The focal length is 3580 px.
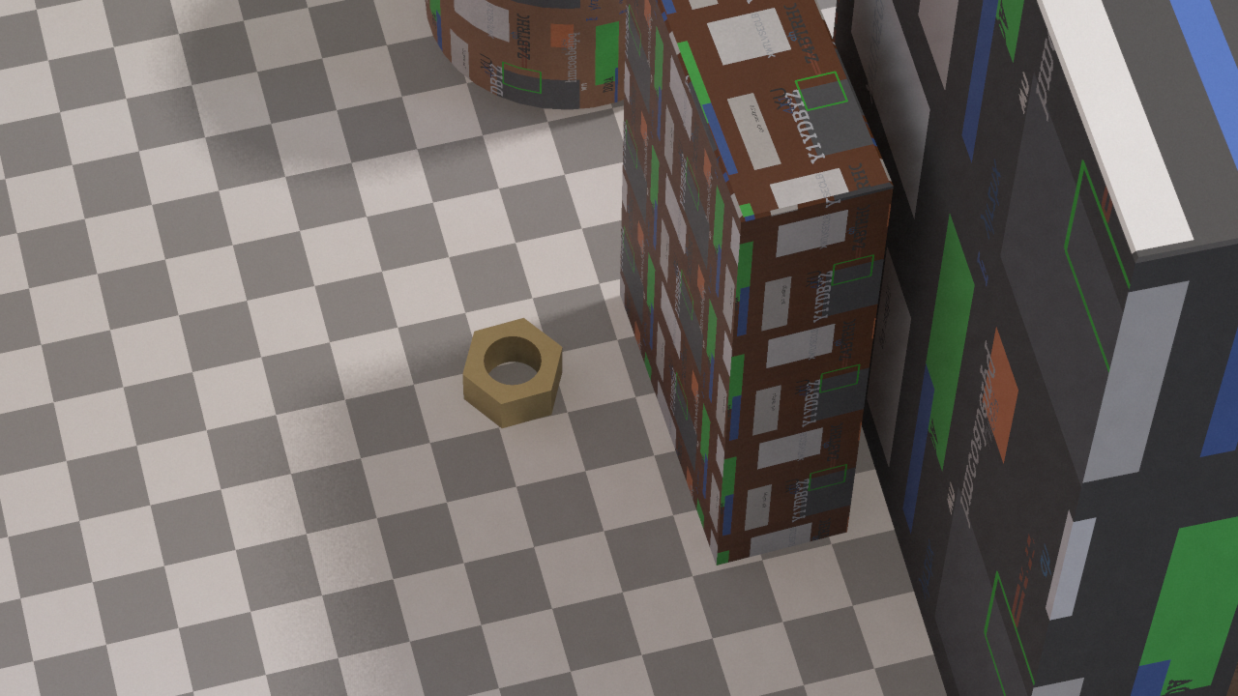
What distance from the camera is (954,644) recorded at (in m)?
0.951

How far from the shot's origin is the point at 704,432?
96.3 centimetres

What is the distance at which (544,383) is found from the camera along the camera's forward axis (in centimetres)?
100.9

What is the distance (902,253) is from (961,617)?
9.7 cm

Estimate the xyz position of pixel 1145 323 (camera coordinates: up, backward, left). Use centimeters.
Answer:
(0.5, -73.5, -10.8)

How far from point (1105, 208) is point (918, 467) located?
9.23 inches

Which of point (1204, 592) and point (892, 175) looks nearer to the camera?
point (1204, 592)

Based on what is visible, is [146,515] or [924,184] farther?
[146,515]

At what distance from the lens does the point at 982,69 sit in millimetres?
806

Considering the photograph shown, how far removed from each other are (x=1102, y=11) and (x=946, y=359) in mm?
167

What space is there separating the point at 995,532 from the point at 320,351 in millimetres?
238

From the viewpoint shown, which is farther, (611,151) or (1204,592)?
(611,151)

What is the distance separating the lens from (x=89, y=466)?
100.9cm

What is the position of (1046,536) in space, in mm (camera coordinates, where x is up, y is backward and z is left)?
(-43, -828, -99)

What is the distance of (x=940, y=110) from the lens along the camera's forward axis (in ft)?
2.797

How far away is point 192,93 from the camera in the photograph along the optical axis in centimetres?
107.9

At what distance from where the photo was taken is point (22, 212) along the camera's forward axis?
1055 mm
